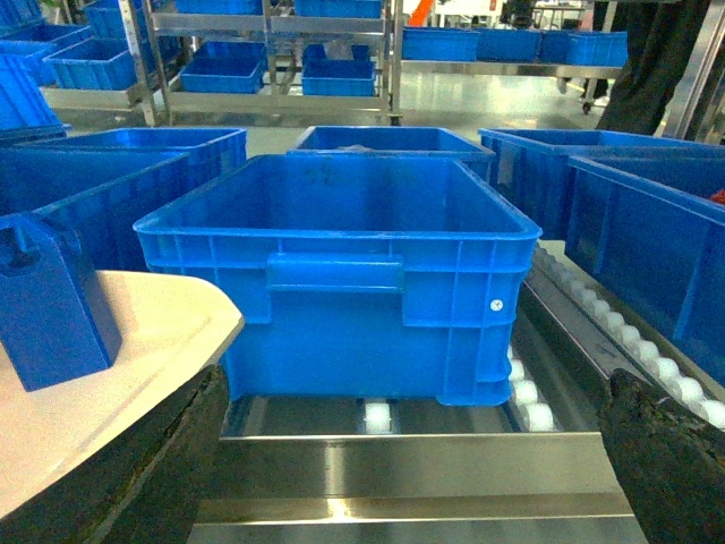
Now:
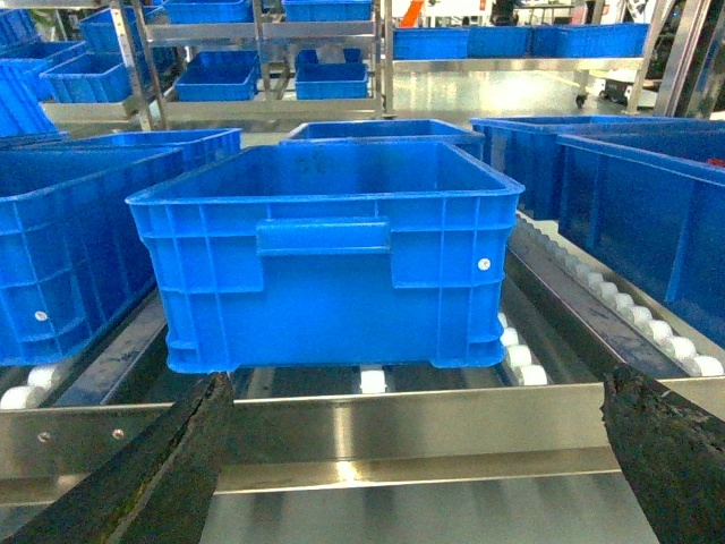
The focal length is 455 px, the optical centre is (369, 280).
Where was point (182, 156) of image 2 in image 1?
[188, 162]
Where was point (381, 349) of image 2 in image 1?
[387, 384]
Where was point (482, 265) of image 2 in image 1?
[494, 306]
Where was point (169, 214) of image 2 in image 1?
[177, 244]
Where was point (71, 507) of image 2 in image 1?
on the gripper
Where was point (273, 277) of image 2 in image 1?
[282, 309]
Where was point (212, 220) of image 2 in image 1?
[221, 250]
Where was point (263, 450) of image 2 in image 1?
[264, 484]
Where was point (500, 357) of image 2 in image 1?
[507, 396]
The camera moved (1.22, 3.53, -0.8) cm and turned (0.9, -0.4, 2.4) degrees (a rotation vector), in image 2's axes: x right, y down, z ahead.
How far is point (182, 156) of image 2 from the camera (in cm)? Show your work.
Same point in image 1: (188, 162)
Lens distortion: small
Without the rotation = (188, 162) rotated by (-0.9, 0.4, -2.4) degrees = (188, 177)
Disparity in y = 177 - 156 = 21 px
Pixels from centre = 177 - 280 = -103 px
Depth = (focal length * move down - pixels from centre * move ahead) / disparity = (455 * 3.53 - (-103) * (-0.8)) / 21 = (1606.15 - 82.4) / 21 = 1523.75 / 21 = 72.6 cm
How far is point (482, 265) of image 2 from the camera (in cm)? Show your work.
Same point in image 1: (494, 306)
Lens distortion: small
Without the rotation = (494, 306) rotated by (-0.9, 0.4, -2.4) degrees = (499, 308)
Disparity in y = 308 - 265 = 43 px
Pixels from centre = 308 - 280 = 28 px
Depth = (focal length * move down - pixels from centre * move ahead) / disparity = (455 * 3.53 - 28 * (-0.8)) / 43 = (1606.15 - (-22.4)) / 43 = 1628.55 / 43 = 37.9 cm
